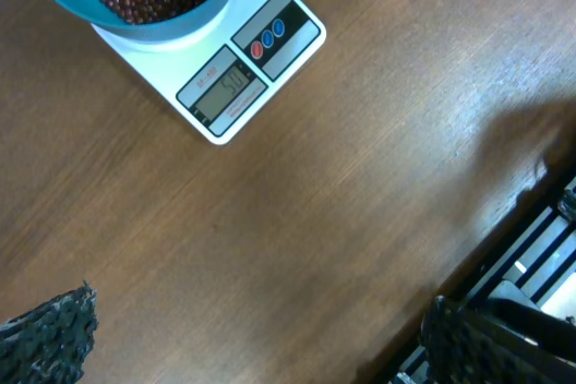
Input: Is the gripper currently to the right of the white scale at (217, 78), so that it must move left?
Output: Yes
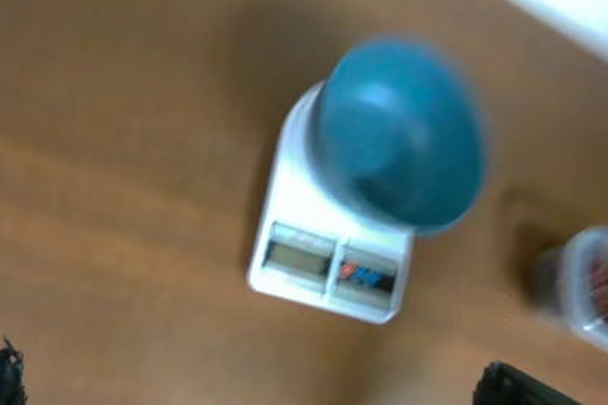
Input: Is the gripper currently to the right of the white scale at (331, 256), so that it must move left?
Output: No
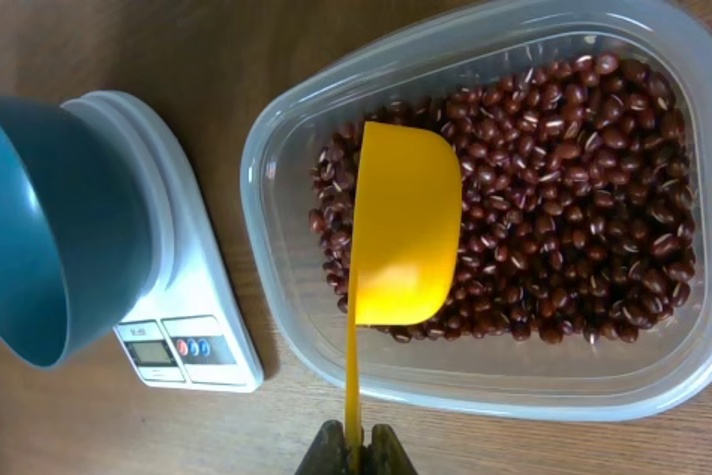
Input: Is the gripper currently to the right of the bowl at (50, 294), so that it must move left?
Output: Yes
